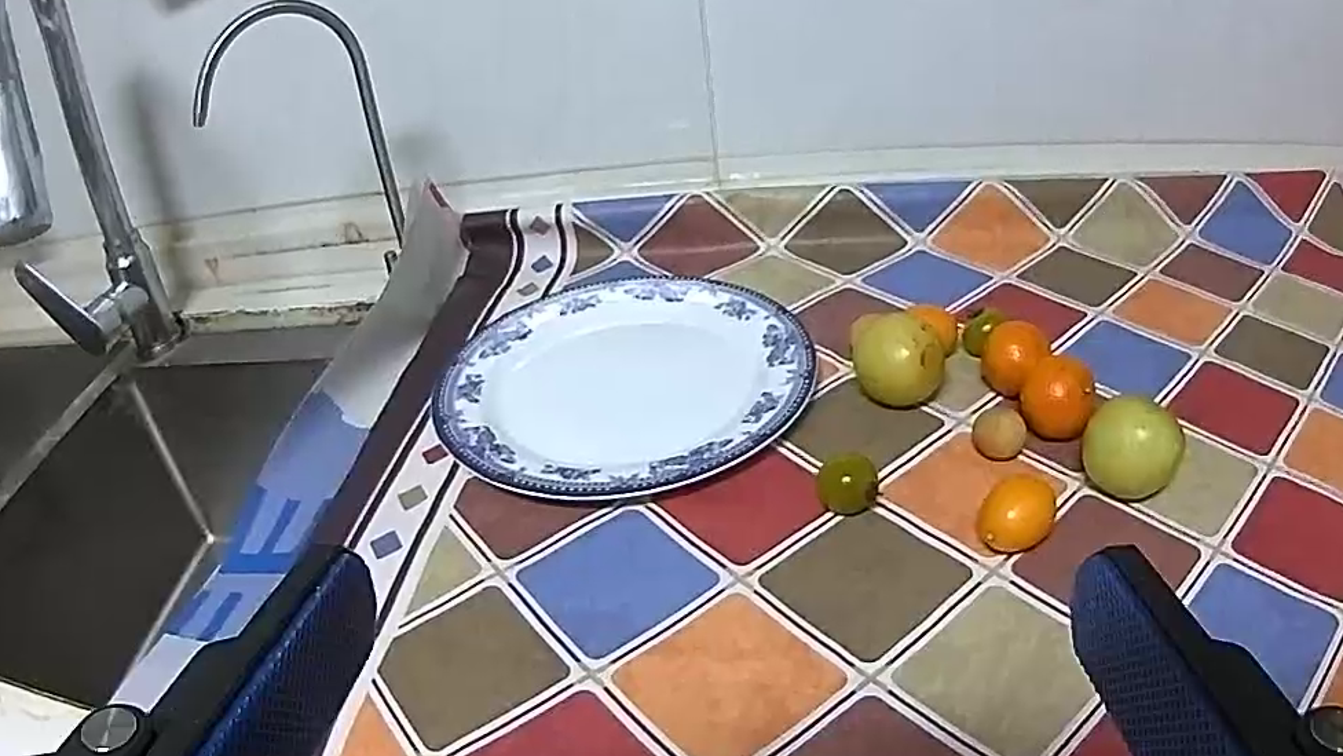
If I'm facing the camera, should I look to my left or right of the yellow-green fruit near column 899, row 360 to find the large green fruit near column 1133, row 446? left
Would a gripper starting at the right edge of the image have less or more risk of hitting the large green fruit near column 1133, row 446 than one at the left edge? more
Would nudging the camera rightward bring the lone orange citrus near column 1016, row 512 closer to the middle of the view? yes
